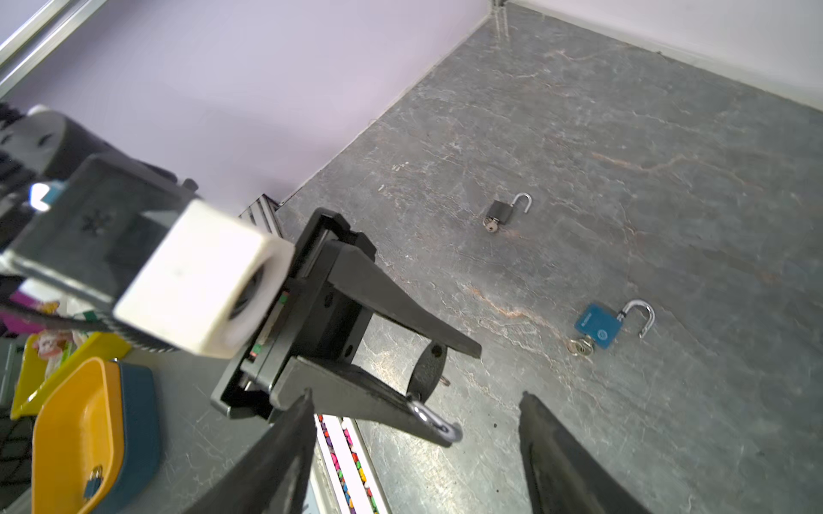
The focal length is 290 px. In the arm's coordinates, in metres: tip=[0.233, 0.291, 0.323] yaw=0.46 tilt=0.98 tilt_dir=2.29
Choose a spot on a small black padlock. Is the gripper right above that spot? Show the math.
Small black padlock: at (501, 209)
Where the gripper would land: (505, 404)
Error right in the picture ~ 0.032 m
Error up in the picture ~ 0.254 m
Picture right, in the arm's axes = (cos(yaw), sin(yaw)) = (cos(0.46), sin(0.46)) = (0.896, 0.444)
Picture up, in the arm's axes = (-sin(yaw), cos(yaw)) = (-0.444, 0.896)
Move = error right * picture right + error up * picture up = 0.032 * (0.896, 0.444) + 0.254 * (-0.444, 0.896) = (-0.084, 0.242) m
New position = tip + move = (0.233, 0.291) + (-0.084, 0.242) = (0.149, 0.533) m
Distance to move = sqrt((-0.084)**2 + 0.242**2) = 0.256 m
Lined up (within 0.02 m)? 0.256 >= 0.02, so no
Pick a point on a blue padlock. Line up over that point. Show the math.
Blue padlock: at (598, 325)
Where the gripper would land: (505, 404)
Error right in the picture ~ 0.119 m
Error up in the picture ~ 0.076 m
Picture right, in the arm's axes = (cos(yaw), sin(yaw)) = (cos(0.46), sin(0.46)) = (0.896, 0.444)
Picture up, in the arm's axes = (-sin(yaw), cos(yaw)) = (-0.444, 0.896)
Move = error right * picture right + error up * picture up = 0.119 * (0.896, 0.444) + 0.076 * (-0.444, 0.896) = (0.073, 0.121) m
New position = tip + move = (0.233, 0.291) + (0.073, 0.121) = (0.306, 0.412) m
Distance to move = sqrt(0.073**2 + 0.121**2) = 0.141 m
Lined up to begin with (within 0.02 m)? 0.141 >= 0.02, so no
